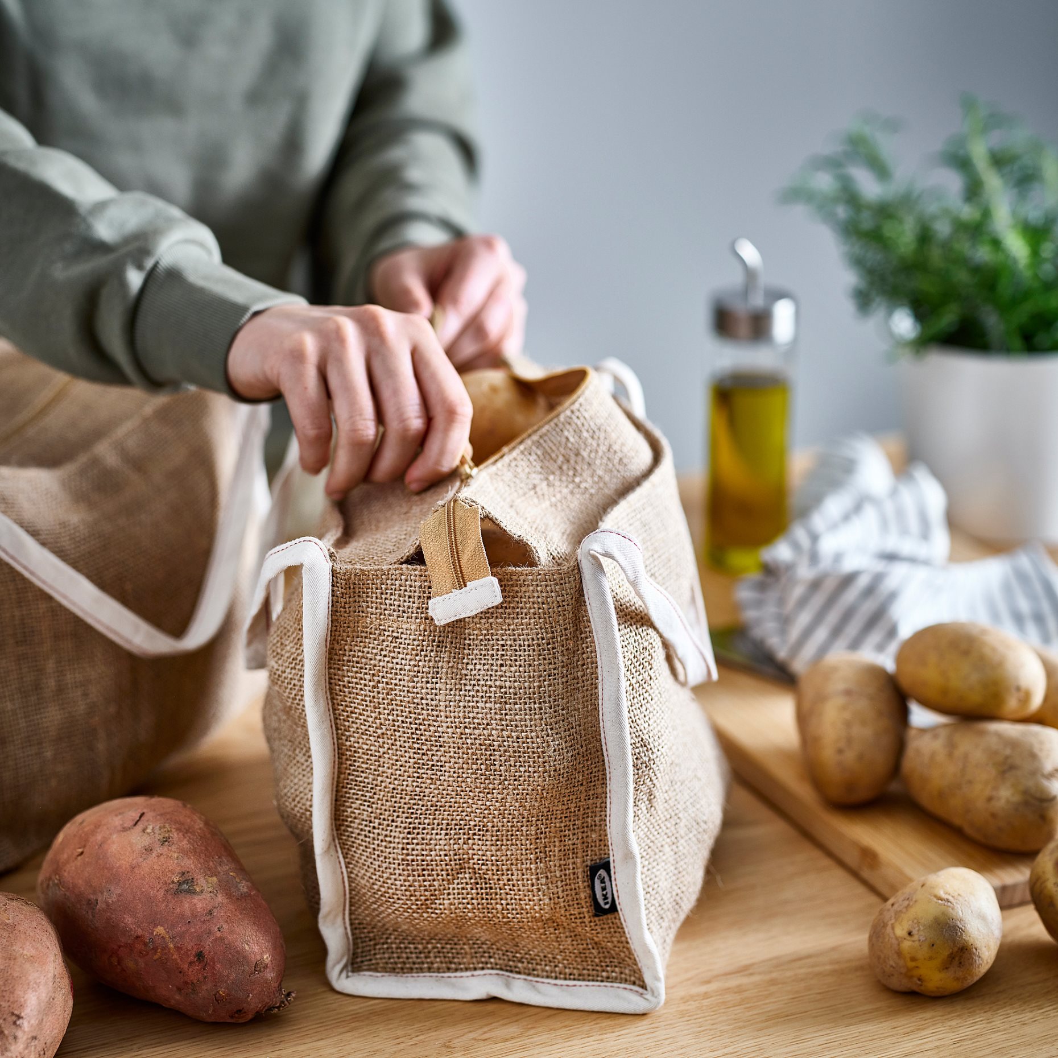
(1) Would the ribbed cuff at (195, 317) go between two walls 210 millimeters apart?
Solution: Yes.
(2) Find the real distance, not the image one, between the jute storage bag at (498, 718) and the ribbed cuff at (195, 317). [mm]
Solution: 309
(3) How wide does the potato at (164, 909) measure? [mm]
Solution: 95
(4) Would a 100 millimeters slot accommodate the olive oil bottle at (747, 420) widthwise?
Solution: Yes.
(5) How big is the potato at (164, 909) along its longest side? [mm]
Solution: 143
